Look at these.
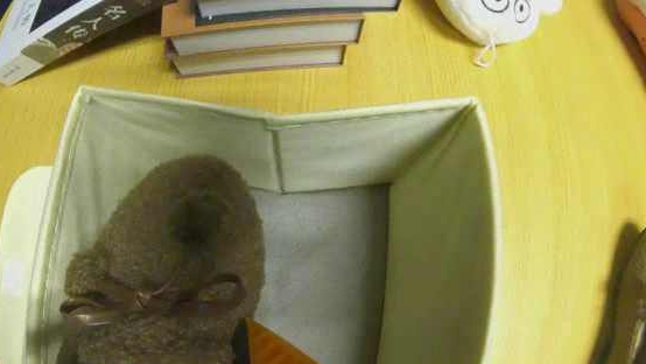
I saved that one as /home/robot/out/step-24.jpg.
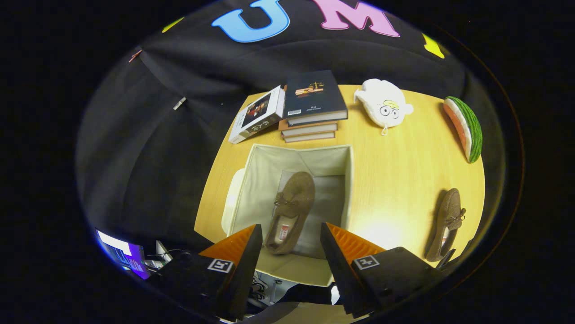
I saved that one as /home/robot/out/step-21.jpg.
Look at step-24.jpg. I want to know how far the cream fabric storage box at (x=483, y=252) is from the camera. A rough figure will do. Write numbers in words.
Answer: Sixteen centimetres.
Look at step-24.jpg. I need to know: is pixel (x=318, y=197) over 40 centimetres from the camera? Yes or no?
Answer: No.
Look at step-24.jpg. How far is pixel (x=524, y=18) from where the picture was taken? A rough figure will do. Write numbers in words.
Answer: Thirty-three centimetres.
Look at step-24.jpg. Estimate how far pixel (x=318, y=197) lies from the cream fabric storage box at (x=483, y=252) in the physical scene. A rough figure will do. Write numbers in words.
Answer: Eighteen centimetres.
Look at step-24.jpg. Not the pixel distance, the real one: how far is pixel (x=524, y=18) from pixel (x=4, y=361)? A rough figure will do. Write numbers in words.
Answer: Sixty-eight centimetres.
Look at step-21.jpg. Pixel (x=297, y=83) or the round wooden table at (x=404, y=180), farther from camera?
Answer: Pixel (x=297, y=83).
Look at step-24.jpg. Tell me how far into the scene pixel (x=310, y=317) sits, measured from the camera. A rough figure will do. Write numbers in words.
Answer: Twenty-nine centimetres.
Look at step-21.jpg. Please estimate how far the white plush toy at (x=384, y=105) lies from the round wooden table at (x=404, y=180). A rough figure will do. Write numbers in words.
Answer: Twenty-four centimetres.
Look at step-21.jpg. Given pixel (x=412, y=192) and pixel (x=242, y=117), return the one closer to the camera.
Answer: Pixel (x=412, y=192).
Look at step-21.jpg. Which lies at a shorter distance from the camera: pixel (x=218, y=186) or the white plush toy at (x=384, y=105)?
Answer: The white plush toy at (x=384, y=105).
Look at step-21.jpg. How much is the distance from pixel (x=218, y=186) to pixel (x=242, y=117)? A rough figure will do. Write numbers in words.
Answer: Thirty-three centimetres.
